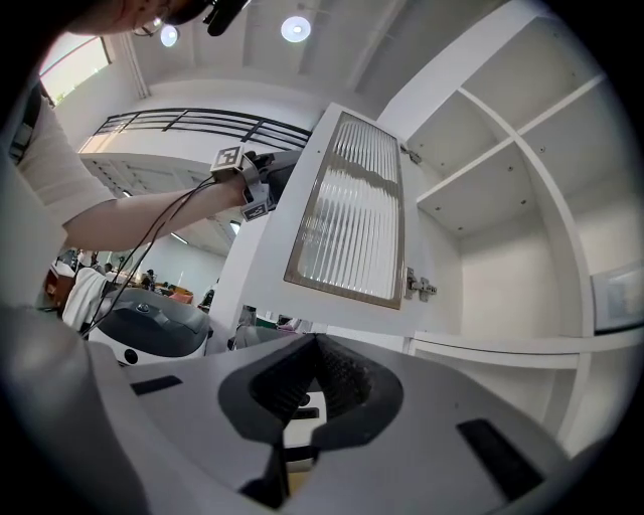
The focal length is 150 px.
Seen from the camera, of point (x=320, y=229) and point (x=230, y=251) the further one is point (x=230, y=251).
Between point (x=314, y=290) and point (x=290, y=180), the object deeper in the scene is point (x=290, y=180).
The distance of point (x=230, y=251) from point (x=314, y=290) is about 47.5 inches.
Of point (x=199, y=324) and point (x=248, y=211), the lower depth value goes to point (x=248, y=211).
